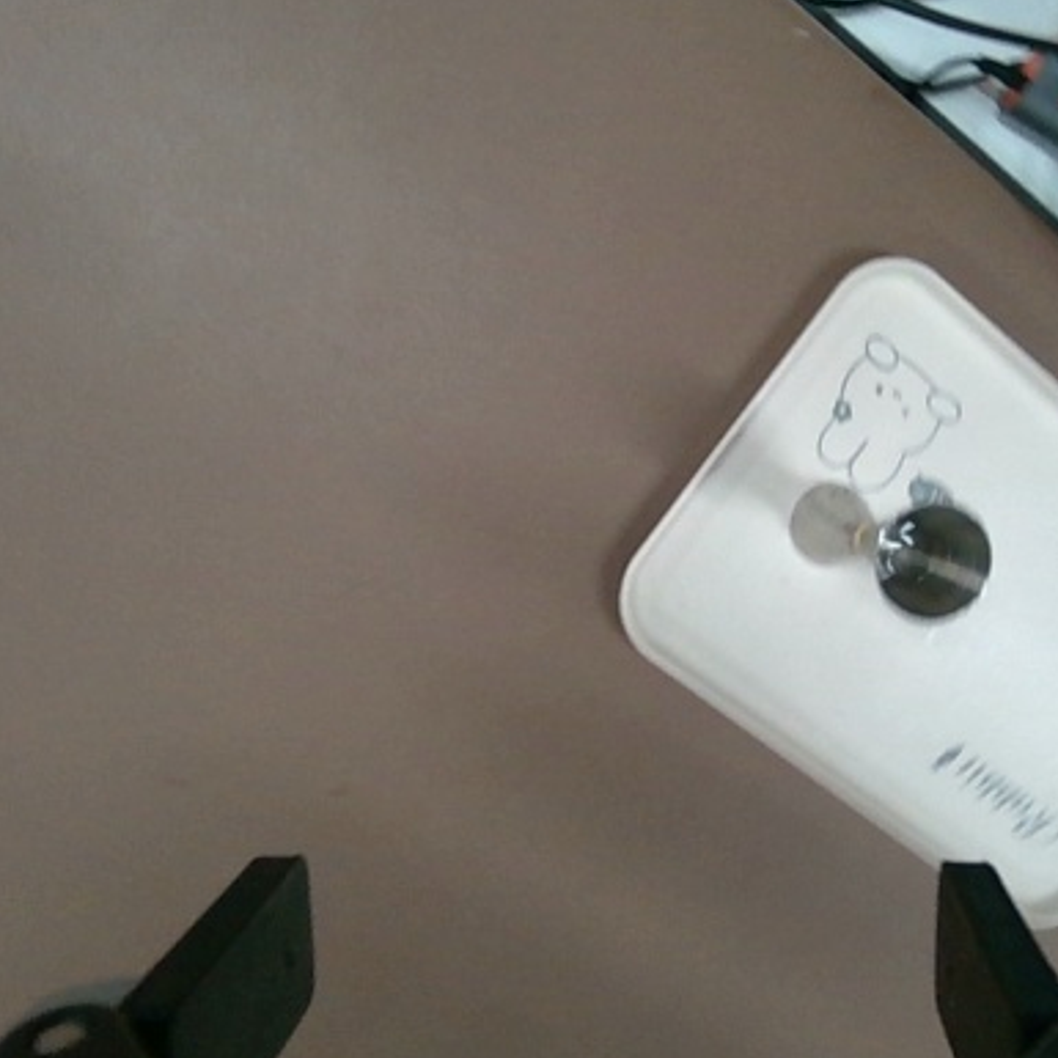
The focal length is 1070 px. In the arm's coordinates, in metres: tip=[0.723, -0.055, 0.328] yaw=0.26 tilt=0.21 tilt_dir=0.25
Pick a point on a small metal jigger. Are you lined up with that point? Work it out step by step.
Small metal jigger: pixel (930, 553)
Going straight down, the gripper lands at: (515, 598)
Gap right in the image ≈ 0.148 m
Gap up in the image ≈ 0.027 m
Image right, in the arm's axes = (cos(yaw), sin(yaw)) = (cos(0.26), sin(0.26)) = (0.966, 0.257)
Image up, in the arm's axes = (-sin(yaw), cos(yaw)) = (-0.257, 0.966)
Move = gap right × image right + gap up × image up = 0.148 × (0.966, 0.257) + 0.027 × (-0.257, 0.966) = (0.136, 0.064) m
Goal = tip + move = (0.723, -0.055) + (0.136, 0.064) = (0.859, 0.009) m
Distance to move = √(0.136² + 0.064²) = 0.150 m
Lined up (within 0.02 m)? 0.150 ≥ 0.02, so no
